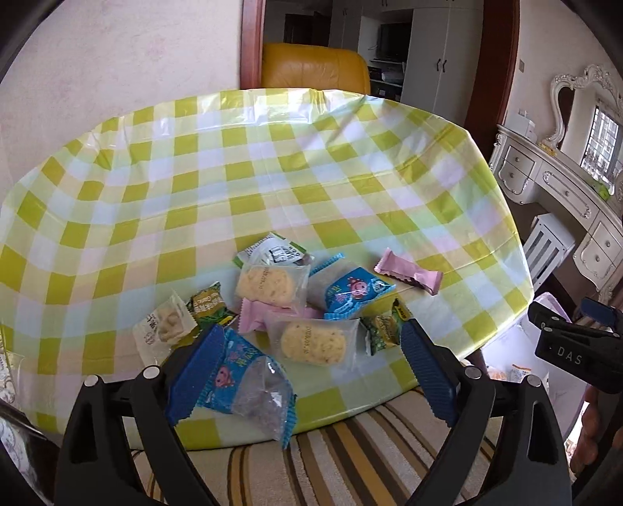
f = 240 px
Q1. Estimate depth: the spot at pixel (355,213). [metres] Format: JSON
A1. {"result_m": 0.378}

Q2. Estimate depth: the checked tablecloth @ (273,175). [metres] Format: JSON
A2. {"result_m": 0.440}

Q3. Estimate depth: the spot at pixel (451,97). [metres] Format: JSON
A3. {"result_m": 1.350}

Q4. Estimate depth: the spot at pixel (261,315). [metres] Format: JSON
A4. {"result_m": 0.209}

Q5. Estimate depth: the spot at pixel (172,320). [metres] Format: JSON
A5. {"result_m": 0.202}

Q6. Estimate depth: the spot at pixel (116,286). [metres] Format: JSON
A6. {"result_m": 0.240}

